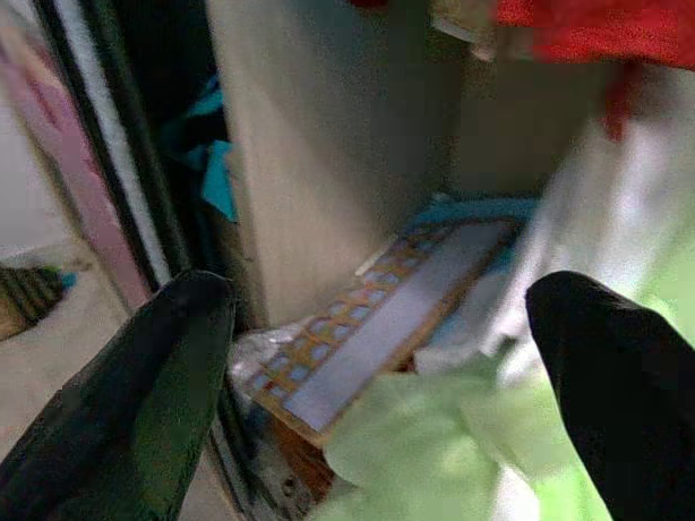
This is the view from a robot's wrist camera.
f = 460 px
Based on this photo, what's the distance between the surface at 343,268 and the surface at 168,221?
316 mm
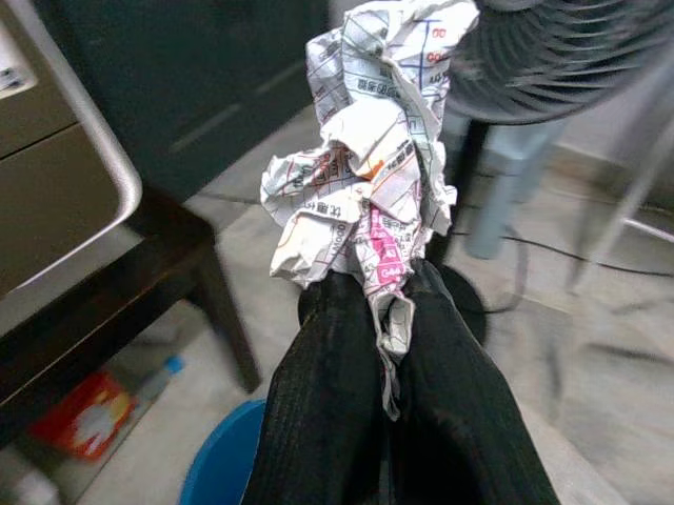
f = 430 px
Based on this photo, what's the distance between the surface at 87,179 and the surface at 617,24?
421 mm
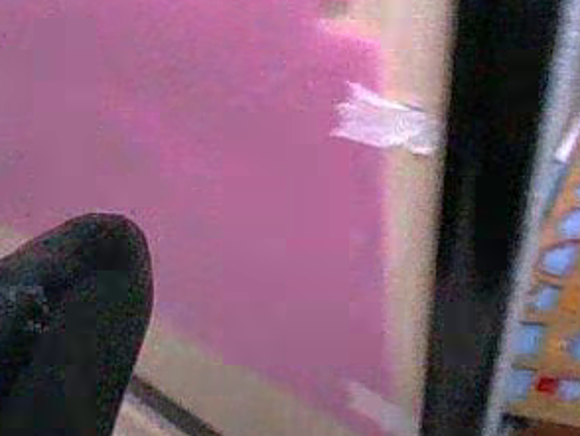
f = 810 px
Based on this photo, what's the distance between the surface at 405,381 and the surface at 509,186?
194 mm
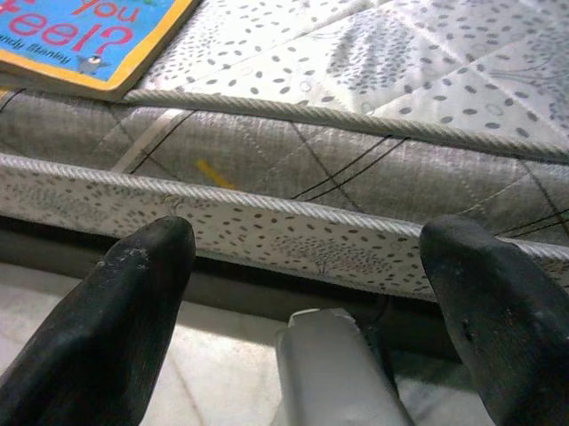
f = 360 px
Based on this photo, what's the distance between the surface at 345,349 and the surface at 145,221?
228 mm
